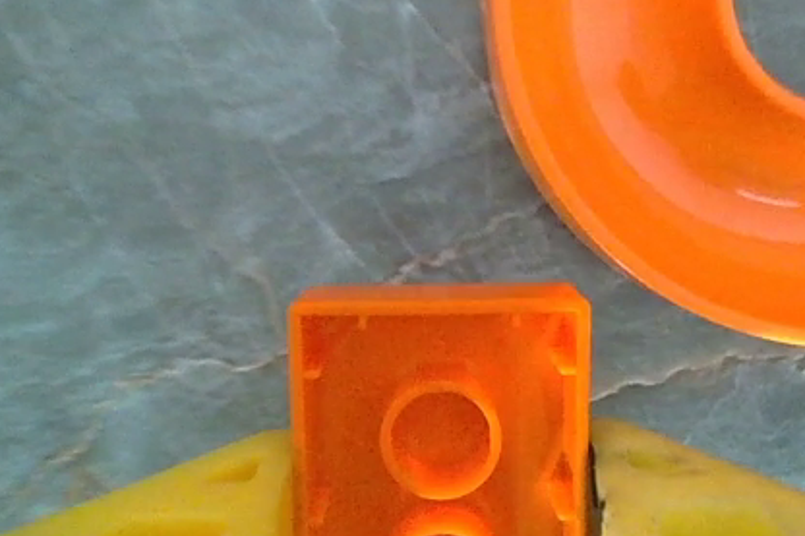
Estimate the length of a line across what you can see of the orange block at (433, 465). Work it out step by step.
True size ≈ 3.0 cm
Edges: (295, 465), (585, 465)
Size in the image = 585 − 295 = 290 px
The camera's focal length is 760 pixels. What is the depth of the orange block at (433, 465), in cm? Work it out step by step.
Depth = focal length × true size ÷ size in the image = 760 × 3.0 ÷ 290 = 7.9 cm
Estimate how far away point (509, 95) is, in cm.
9.8
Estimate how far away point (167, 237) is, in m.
0.115
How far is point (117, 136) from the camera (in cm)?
11.5
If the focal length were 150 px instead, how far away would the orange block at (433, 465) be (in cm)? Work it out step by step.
Depth = focal length × true size ÷ size in the image = 150 × 3.0 ÷ 290 = 1.6 cm
